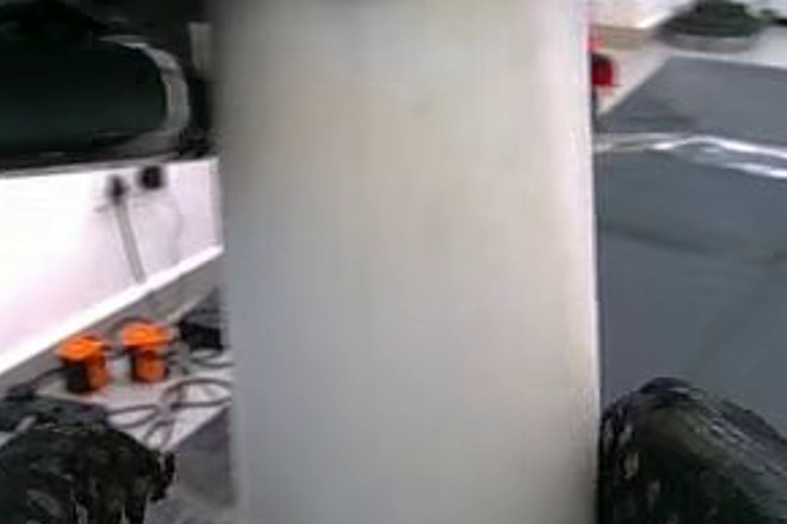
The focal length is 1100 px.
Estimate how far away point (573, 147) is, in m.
0.09
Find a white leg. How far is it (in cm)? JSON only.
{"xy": [408, 120], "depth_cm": 8.4}
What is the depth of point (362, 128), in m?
0.09
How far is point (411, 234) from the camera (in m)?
0.09
